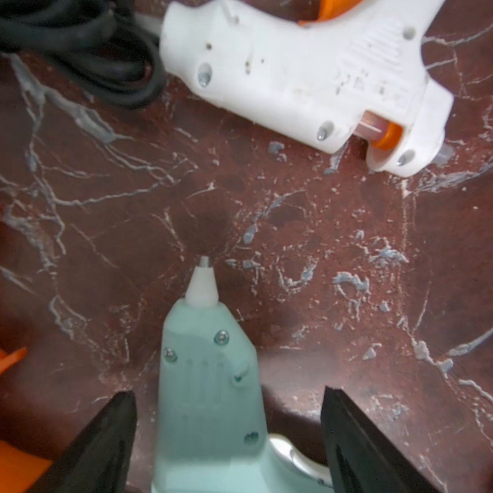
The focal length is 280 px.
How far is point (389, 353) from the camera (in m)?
0.12
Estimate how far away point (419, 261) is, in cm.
12.3
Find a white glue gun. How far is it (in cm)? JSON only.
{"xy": [329, 79], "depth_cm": 9.1}
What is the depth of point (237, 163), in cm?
11.2
